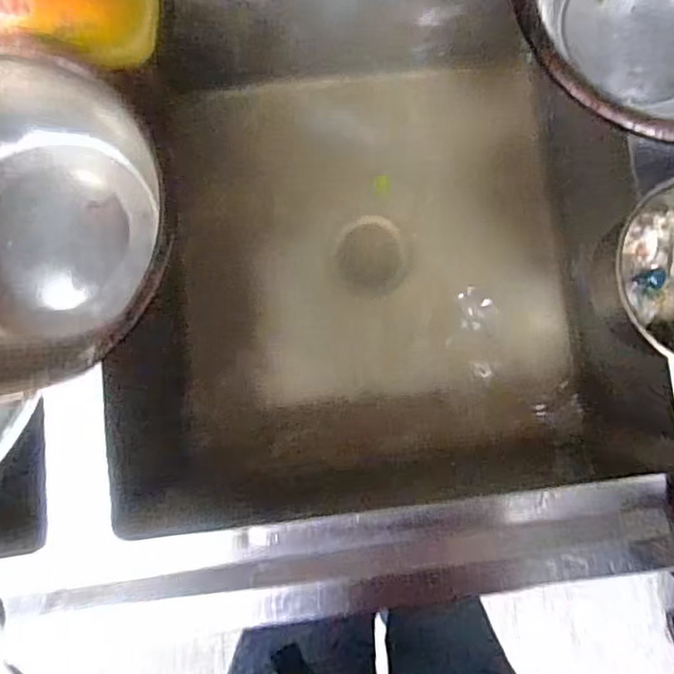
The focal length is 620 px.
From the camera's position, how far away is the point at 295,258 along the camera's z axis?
0.824m

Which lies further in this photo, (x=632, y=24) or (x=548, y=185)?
(x=548, y=185)

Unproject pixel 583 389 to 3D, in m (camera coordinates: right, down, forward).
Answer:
(0.323, 0.065, 0.795)

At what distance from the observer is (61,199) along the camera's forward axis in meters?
0.570

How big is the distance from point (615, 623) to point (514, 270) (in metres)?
0.942

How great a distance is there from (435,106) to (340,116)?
0.409ft

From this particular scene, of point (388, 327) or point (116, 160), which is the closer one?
point (116, 160)

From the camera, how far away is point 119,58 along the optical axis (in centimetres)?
54.7

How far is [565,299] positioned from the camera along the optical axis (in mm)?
796

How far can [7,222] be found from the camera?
1.939ft

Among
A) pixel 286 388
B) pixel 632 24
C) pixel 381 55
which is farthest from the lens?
pixel 286 388

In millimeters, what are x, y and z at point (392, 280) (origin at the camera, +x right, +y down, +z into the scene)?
(76, -78, 815)

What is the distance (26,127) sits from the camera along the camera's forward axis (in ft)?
1.788

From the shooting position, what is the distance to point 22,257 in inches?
22.94

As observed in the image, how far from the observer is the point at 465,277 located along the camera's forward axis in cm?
79.6

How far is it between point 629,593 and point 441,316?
2.996ft

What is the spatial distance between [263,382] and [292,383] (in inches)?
1.47

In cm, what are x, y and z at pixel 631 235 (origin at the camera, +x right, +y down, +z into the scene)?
(27.5, -9.6, 54.8)

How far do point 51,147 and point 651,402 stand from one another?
24.19 inches

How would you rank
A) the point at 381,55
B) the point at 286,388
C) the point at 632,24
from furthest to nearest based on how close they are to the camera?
1. the point at 286,388
2. the point at 381,55
3. the point at 632,24

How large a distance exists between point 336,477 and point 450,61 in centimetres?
55.1

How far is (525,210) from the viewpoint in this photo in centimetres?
78.8
